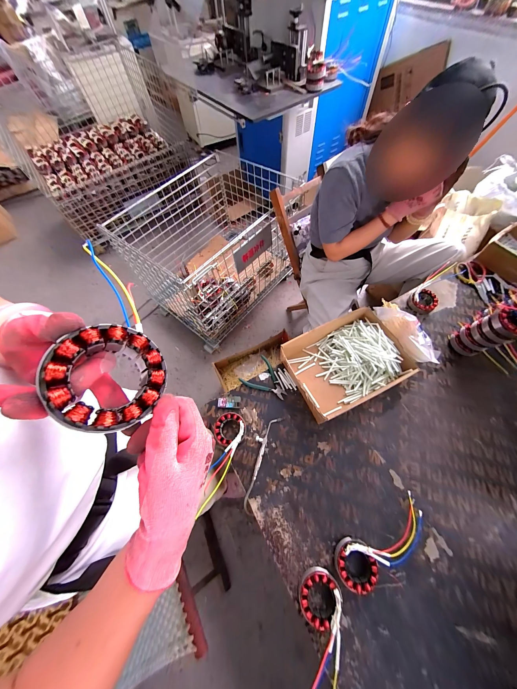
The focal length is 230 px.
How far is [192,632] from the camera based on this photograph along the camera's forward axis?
0.60 meters

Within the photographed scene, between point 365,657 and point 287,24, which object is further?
point 287,24

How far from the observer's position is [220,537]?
1.01m

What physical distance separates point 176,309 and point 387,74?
6.478 feet

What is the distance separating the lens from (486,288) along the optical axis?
0.83 m

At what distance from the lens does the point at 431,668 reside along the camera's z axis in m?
0.46

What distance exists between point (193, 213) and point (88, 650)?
162.4cm

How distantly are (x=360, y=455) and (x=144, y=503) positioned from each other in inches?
23.21

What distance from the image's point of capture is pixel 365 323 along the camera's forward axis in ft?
2.38

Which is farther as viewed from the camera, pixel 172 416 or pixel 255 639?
pixel 255 639

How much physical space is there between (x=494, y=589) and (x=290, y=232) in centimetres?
123.6

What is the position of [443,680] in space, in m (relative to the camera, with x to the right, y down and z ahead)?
(0.361, 0.658, 0.449)

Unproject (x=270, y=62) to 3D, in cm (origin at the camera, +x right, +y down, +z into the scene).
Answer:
(6.2, -145.3, 118.4)

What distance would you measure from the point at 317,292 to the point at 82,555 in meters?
0.96

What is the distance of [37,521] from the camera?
0.20 meters

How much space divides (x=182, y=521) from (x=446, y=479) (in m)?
0.71

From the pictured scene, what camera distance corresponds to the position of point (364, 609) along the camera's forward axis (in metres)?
0.50

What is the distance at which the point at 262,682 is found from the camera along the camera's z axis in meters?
0.75

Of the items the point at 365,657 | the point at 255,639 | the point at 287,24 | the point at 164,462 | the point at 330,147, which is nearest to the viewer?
the point at 164,462

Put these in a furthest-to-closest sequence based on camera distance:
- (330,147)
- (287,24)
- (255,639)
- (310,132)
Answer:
1. (330,147)
2. (310,132)
3. (287,24)
4. (255,639)

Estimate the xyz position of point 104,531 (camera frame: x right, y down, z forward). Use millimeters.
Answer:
(-214, 259, 319)

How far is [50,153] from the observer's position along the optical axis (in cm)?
168.2

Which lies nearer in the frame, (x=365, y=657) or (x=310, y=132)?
(x=365, y=657)
